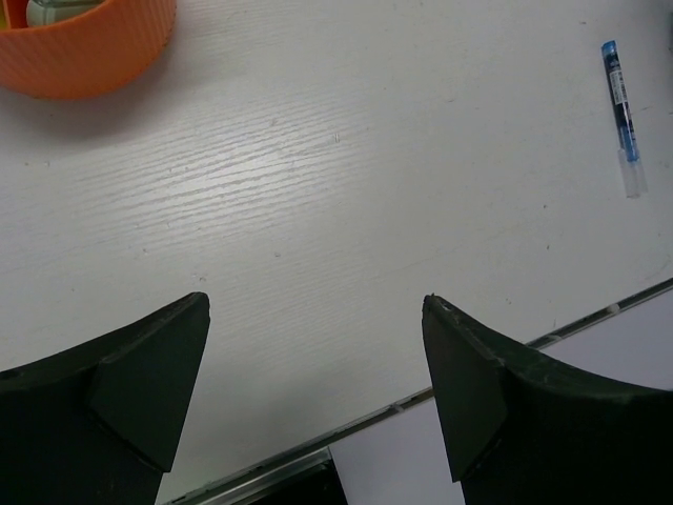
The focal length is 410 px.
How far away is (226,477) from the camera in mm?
280

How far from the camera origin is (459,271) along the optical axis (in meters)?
0.329

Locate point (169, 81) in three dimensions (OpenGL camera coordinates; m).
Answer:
(-0.111, 0.123, -0.288)

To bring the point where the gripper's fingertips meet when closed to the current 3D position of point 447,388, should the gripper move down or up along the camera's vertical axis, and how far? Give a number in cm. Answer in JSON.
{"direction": "down", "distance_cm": 2.1}

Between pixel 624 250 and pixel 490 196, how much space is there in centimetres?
14.2

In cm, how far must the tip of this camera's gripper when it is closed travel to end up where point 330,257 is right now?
15.7

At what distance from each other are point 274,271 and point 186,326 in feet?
0.549

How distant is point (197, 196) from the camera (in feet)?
0.942

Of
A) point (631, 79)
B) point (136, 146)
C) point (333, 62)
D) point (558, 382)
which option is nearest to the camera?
point (558, 382)

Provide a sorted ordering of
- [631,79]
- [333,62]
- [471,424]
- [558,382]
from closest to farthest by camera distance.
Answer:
[558,382] → [471,424] → [333,62] → [631,79]

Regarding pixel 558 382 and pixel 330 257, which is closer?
pixel 558 382

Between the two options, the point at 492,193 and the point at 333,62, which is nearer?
the point at 333,62

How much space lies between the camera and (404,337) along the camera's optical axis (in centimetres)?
31.5

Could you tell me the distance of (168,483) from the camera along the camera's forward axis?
272 millimetres

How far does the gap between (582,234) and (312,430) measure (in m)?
0.281

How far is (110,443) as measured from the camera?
0.282 ft

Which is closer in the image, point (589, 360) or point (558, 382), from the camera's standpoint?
point (558, 382)

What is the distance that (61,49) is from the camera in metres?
0.202

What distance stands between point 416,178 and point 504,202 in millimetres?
80

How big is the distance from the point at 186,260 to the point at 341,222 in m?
0.114

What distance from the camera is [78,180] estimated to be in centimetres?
27.1

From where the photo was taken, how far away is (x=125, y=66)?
24.2 centimetres

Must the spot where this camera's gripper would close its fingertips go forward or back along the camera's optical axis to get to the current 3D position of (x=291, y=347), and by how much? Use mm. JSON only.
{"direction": "forward", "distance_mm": 146}

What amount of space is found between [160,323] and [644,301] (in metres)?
0.418

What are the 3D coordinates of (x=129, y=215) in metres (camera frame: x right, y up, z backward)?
(-0.134, 0.028, -0.276)

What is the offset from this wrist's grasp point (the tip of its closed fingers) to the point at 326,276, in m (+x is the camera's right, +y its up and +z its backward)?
(0.004, 0.002, -0.155)

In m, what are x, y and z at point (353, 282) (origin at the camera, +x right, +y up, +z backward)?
(0.019, -0.019, -0.309)
